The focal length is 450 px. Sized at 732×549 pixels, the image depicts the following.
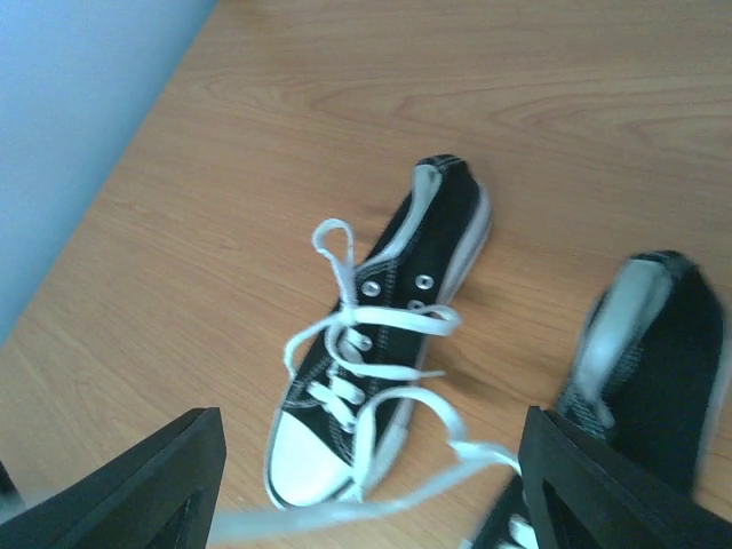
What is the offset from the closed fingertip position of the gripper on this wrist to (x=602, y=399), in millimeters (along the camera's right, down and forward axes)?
(110, 26, 115)

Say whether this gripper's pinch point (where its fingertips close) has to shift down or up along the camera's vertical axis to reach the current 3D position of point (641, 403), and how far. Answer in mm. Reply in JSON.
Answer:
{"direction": "down", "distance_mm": 27}

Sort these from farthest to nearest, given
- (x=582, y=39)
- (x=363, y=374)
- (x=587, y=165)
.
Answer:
(x=582, y=39), (x=587, y=165), (x=363, y=374)

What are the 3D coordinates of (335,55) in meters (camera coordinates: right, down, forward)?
(-0.033, -0.232, 0.473)

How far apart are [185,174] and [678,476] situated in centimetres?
52.4

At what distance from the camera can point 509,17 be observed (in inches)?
14.91

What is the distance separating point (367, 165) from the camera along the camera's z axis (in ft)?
1.293

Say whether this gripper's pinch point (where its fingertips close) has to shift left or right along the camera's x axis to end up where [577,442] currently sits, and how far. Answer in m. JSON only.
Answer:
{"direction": "right", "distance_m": 0.034}

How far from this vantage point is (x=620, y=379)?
0.702ft

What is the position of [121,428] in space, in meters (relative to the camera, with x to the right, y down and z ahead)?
(-0.231, 0.146, 0.418)

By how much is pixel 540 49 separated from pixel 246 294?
0.320 meters

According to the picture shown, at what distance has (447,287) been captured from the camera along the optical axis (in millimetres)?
294

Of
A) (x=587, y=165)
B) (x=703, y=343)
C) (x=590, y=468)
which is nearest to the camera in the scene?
(x=590, y=468)

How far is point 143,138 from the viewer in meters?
0.606

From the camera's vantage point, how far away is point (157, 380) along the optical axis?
42.0cm

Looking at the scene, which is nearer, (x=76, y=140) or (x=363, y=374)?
(x=363, y=374)

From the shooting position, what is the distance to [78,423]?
451 millimetres

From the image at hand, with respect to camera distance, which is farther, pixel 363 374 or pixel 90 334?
pixel 90 334

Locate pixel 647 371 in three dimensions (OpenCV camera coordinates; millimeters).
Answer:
(134, 46, 211)

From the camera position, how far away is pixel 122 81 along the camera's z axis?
63.9 centimetres

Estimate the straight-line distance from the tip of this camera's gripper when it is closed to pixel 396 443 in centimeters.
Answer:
19.6

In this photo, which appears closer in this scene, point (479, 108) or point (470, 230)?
point (470, 230)

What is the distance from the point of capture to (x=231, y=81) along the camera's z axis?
553 millimetres

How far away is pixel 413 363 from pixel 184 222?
33.2cm

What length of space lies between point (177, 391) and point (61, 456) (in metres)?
0.161

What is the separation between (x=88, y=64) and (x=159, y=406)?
489 millimetres

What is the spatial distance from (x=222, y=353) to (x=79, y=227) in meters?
0.359
